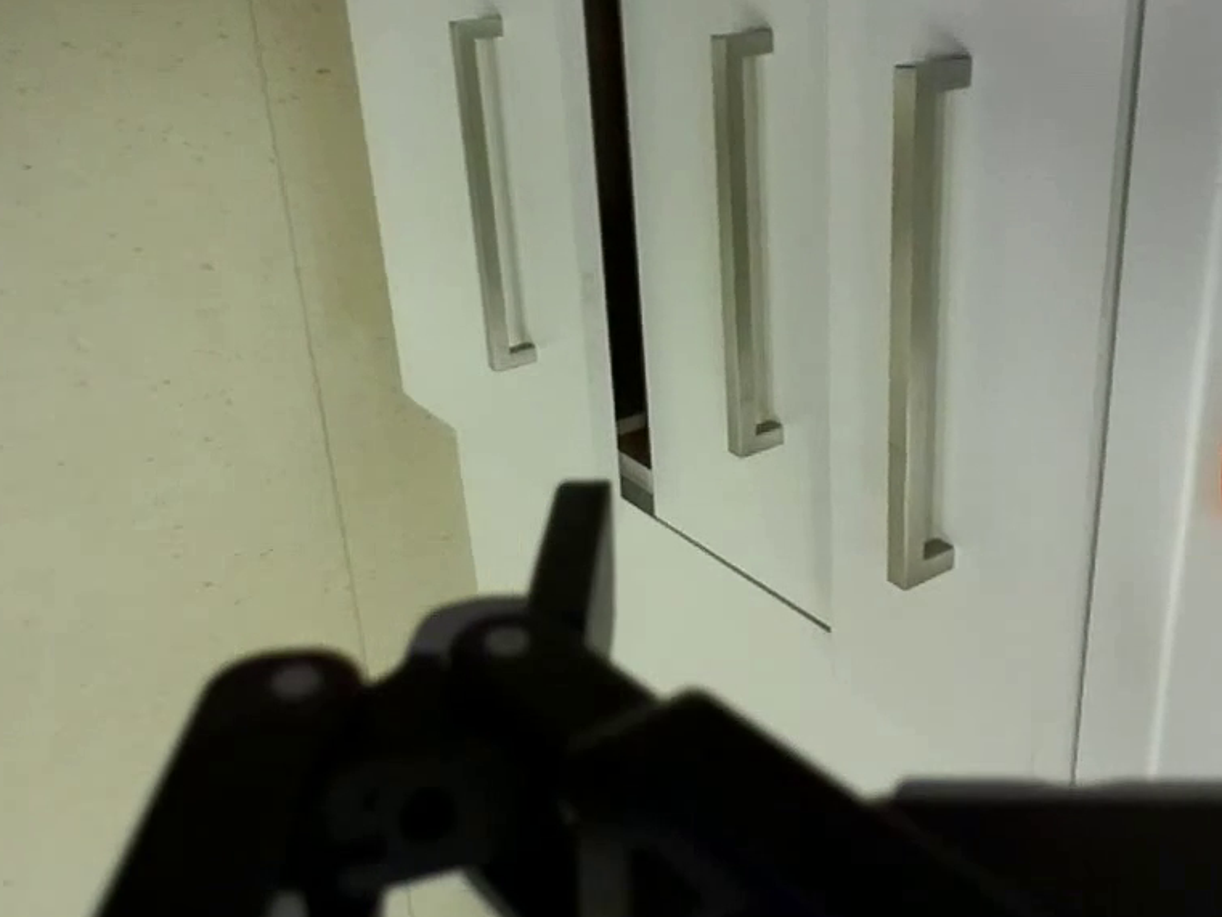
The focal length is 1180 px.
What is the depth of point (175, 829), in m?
0.089
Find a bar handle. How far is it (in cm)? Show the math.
Position in the image: (914, 325)
Edges: (919, 585), (932, 57)
Size in the image = √((932 − 919)² + (585 − 57)²) = 528 px
True size ≈ 23.9 cm
Distance = focal length × true size ÷ size in the image = 1180 × 23.9 ÷ 528 = 53.4 cm
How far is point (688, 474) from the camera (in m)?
0.791
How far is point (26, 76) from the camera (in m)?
0.983
